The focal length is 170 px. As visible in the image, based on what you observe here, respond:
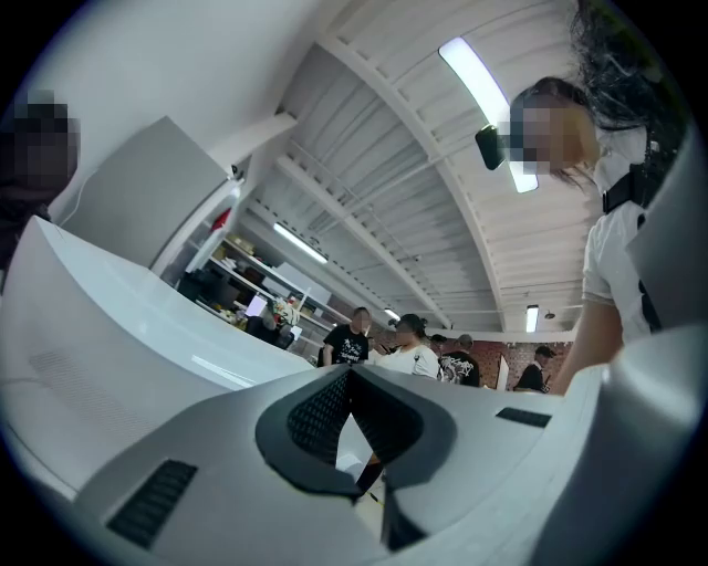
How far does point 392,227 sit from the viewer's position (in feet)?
7.94

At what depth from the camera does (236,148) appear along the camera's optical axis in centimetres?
100.9

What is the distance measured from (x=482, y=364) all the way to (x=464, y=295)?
1.81m

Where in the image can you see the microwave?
(100, 343)

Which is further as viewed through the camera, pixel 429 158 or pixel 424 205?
pixel 424 205

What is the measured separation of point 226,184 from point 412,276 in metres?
3.31

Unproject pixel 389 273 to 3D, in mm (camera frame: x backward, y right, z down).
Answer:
(-3563, 791, -142)

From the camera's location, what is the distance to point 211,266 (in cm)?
275.4

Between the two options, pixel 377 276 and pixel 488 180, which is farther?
pixel 377 276

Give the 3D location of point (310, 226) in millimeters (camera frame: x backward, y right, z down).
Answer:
(-3163, -854, -1074)

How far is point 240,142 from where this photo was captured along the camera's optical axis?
103.0 centimetres

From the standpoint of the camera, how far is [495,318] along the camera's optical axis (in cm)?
325.3

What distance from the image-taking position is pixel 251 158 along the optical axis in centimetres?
122.2

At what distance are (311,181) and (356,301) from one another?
334.6cm

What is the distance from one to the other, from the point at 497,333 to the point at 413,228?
3.53 meters

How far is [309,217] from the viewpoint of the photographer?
2.94 m

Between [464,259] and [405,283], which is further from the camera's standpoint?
[405,283]

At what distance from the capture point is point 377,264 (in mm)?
3469
